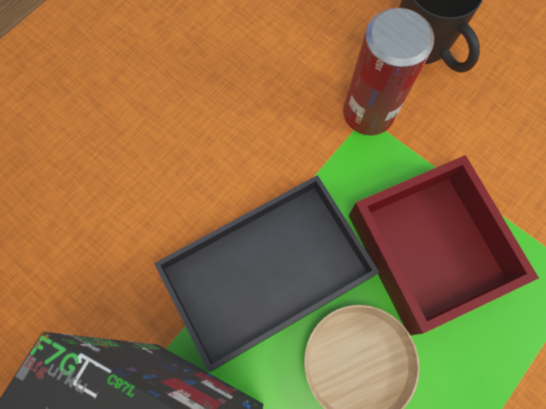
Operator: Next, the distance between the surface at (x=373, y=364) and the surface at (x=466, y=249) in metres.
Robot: ~0.137 metres.
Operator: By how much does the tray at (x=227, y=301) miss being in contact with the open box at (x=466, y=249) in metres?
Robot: ~0.004 metres.
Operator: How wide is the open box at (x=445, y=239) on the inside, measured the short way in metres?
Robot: ~0.096 metres.
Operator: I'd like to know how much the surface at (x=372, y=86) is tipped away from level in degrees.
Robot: ~90 degrees.
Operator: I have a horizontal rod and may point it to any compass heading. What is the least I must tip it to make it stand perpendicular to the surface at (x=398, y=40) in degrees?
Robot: ~90 degrees.
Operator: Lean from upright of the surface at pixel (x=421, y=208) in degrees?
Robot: ~90 degrees.
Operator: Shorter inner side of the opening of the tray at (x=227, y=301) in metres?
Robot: ~0.096 metres.
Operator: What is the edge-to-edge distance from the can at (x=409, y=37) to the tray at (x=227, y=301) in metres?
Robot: ~0.068 metres.
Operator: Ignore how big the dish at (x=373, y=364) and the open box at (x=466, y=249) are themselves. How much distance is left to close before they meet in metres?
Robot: ~0.004 metres.
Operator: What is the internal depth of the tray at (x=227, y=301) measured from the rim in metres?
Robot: ~0.021 metres.
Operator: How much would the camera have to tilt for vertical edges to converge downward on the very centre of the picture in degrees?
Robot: ~17 degrees.
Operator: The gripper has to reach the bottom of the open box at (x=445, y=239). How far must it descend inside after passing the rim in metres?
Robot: ~0.037 metres.
